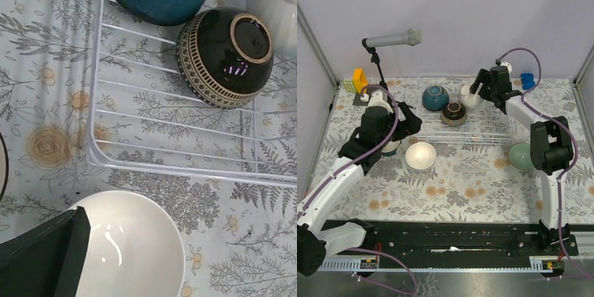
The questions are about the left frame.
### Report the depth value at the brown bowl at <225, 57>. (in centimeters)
35.9 cm

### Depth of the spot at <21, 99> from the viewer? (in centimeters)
35.6 cm

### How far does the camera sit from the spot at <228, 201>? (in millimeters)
415 mm

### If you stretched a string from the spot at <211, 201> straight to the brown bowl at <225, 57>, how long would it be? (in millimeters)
157 mm

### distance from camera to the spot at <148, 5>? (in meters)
0.375 m

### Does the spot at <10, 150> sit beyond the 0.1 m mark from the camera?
Yes

